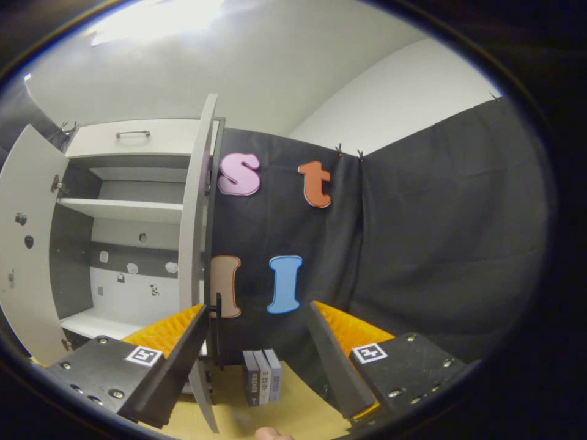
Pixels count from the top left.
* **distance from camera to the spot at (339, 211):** 97.7 centimeters.
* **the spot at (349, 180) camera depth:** 107.4 centimeters.
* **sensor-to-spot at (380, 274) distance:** 84.3 centimeters.
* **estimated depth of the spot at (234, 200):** 78.0 centimeters.
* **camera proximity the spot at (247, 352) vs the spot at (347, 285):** The spot at (247, 352).
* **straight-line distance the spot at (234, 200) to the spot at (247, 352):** 64.7 centimeters.
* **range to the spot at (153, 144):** 39.5 centimeters.
